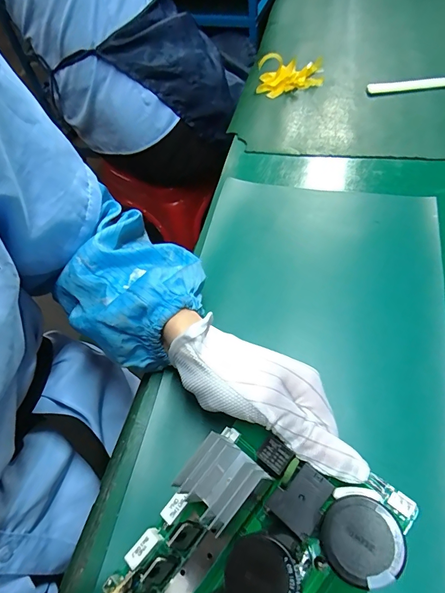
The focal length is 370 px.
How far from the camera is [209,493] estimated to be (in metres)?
0.207

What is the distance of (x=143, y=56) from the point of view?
65.8 cm

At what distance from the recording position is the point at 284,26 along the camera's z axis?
764 millimetres

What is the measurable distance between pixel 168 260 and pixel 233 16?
103.8 centimetres

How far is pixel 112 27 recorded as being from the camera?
0.606m

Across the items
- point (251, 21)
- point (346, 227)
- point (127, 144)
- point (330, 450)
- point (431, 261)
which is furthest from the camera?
point (251, 21)

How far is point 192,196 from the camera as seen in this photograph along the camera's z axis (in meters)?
0.867

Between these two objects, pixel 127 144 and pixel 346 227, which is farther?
pixel 127 144

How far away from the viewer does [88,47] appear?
64.1cm

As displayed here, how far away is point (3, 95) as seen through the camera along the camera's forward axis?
0.222 meters

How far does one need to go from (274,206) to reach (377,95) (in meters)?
0.268

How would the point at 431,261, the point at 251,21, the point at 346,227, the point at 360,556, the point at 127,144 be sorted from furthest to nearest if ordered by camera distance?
the point at 251,21, the point at 127,144, the point at 346,227, the point at 431,261, the point at 360,556

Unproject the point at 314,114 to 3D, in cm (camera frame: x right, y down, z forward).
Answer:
(12.3, -24.3, 50.6)

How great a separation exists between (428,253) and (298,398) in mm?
218

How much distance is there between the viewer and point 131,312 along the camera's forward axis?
0.258 metres

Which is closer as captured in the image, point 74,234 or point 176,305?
point 176,305

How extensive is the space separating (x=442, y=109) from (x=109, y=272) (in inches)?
18.96

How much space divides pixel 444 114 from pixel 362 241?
0.255 metres

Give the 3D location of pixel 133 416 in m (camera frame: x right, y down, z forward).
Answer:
(-0.071, 0.095, 0.289)

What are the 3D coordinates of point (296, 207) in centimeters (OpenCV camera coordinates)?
(8.0, -9.6, 40.8)

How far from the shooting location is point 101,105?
0.701 m

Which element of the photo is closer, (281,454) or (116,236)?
(281,454)

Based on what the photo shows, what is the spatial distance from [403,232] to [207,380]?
0.870 feet
